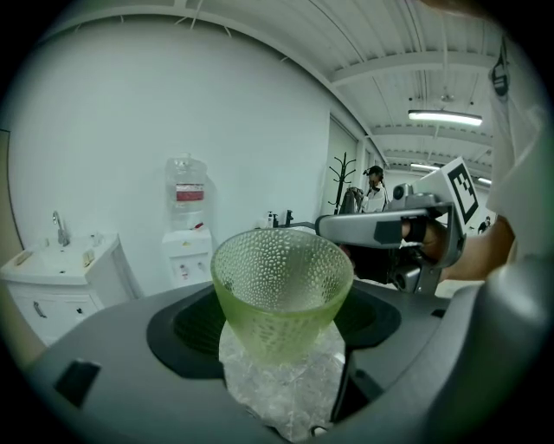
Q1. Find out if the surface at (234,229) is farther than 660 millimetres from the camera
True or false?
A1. true

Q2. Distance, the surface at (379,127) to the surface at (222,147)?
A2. 3487 millimetres

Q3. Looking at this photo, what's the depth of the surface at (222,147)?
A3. 921 millimetres

